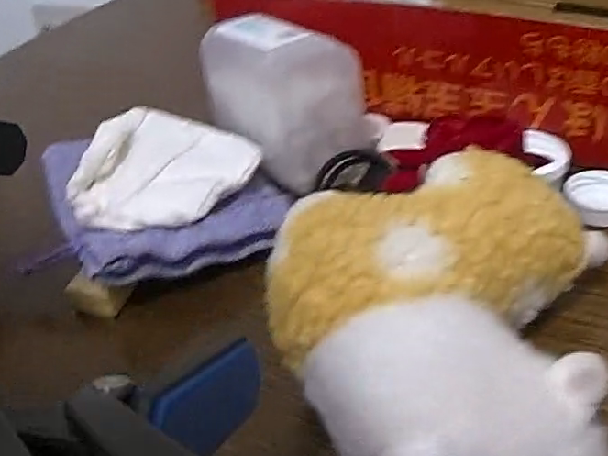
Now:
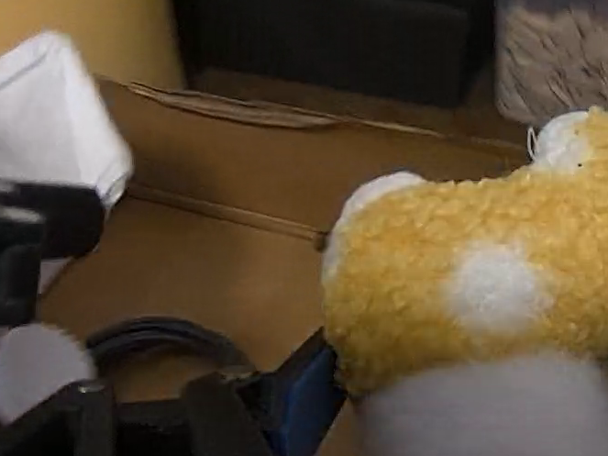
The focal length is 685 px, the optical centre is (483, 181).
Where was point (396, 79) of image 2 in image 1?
out of view
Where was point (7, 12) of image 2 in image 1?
out of view
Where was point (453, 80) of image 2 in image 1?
out of view
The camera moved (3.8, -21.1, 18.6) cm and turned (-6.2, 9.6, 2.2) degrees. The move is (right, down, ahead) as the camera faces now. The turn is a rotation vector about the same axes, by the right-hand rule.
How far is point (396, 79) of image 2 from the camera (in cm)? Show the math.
In image 1: out of view, so can't triangulate
Depth: about 40.4 cm
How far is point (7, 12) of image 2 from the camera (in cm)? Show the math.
In image 1: out of view, so can't triangulate
Depth: about 27.4 cm
